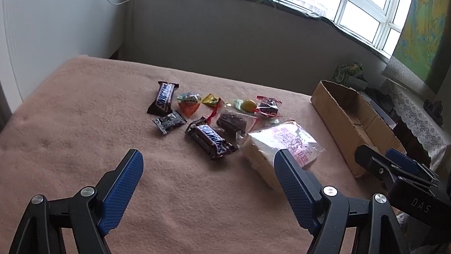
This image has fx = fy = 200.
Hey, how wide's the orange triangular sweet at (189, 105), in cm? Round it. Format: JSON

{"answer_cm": 4}

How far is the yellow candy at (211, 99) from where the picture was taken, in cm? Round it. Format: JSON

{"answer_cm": 36}

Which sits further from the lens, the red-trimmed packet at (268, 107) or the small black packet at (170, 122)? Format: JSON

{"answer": "red-trimmed packet"}

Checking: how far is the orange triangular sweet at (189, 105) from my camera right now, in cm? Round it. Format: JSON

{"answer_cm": 33}

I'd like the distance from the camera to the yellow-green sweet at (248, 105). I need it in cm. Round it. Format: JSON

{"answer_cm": 37}

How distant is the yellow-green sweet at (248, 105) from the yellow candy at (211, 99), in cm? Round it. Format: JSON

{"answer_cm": 7}

